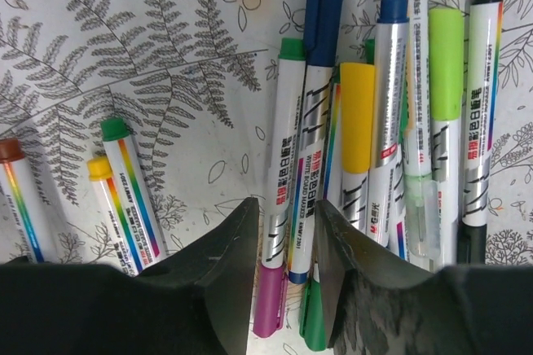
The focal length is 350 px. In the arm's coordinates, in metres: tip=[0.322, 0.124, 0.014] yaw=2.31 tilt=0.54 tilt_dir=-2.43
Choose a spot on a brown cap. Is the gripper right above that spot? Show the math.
Brown cap: pixel (7, 153)
Going straight down, the gripper lands at: (286, 204)
Offset right in the image ≈ -0.109 m
Offset up in the image ≈ 0.025 m
Image right, in the arm's axes = (cos(yaw), sin(yaw)) = (cos(2.31), sin(2.31)) = (-0.674, 0.739)
Image up, in the arm's axes = (-sin(yaw), cos(yaw)) = (-0.739, -0.674)
Move = offset right × image right + offset up × image up = -0.109 × (-0.674, 0.739) + 0.025 × (-0.739, -0.674) = (0.055, -0.097) m
Goal = tip + move = (0.322, 0.124) + (0.055, -0.097) = (0.377, 0.027) m
Distance to move = √(0.055² + (-0.097)²) = 0.112 m
Lined up (within 0.02 m)? 0.112 ≥ 0.02, so no
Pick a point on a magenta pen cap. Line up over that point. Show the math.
Magenta pen cap: pixel (269, 310)
Going straight down, the gripper lands at: (286, 204)
Offset right in the image ≈ -0.009 m
Offset up in the image ≈ -0.056 m
Image right, in the arm's axes = (cos(yaw), sin(yaw)) = (cos(2.31), sin(2.31)) = (-0.674, 0.739)
Image up, in the arm's axes = (-sin(yaw), cos(yaw)) = (-0.739, -0.674)
Move = offset right × image right + offset up × image up = -0.009 × (-0.674, 0.739) + (-0.056) × (-0.739, -0.674) = (0.047, 0.031) m
Goal = tip + move = (0.322, 0.124) + (0.047, 0.031) = (0.369, 0.155) m
Distance to move = √(0.047² + 0.031²) = 0.056 m
Already lined up (within 0.02 m)? 0.056 ≥ 0.02, so no
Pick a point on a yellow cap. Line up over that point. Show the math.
Yellow cap: pixel (358, 78)
Going straight down, the gripper lands at: (286, 204)
Offset right in the image ≈ 0.026 m
Offset up in the image ≈ 0.054 m
Image right, in the arm's axes = (cos(yaw), sin(yaw)) = (cos(2.31), sin(2.31)) = (-0.674, 0.739)
Image up, in the arm's axes = (-sin(yaw), cos(yaw)) = (-0.739, -0.674)
Move = offset right × image right + offset up × image up = 0.026 × (-0.674, 0.739) + 0.054 × (-0.739, -0.674) = (-0.057, -0.017) m
Goal = tip + move = (0.322, 0.124) + (-0.057, -0.017) = (0.265, 0.107) m
Distance to move = √((-0.057)² + (-0.017)²) = 0.059 m
Already lined up (within 0.02 m)? 0.059 ≥ 0.02, so no
